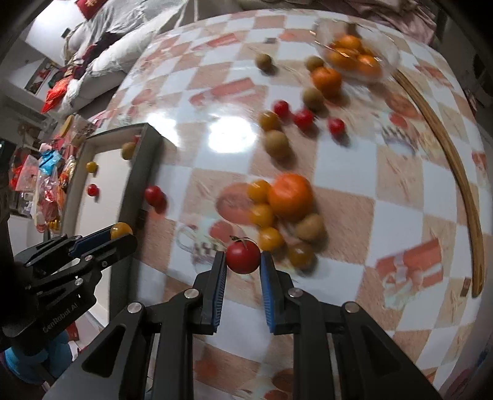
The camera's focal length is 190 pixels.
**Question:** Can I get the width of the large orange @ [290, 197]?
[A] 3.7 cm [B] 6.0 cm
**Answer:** [A]

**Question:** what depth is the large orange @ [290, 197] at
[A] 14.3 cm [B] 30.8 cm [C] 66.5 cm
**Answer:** [A]

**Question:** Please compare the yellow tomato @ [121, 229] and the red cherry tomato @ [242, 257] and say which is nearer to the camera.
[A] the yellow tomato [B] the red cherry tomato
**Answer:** [B]

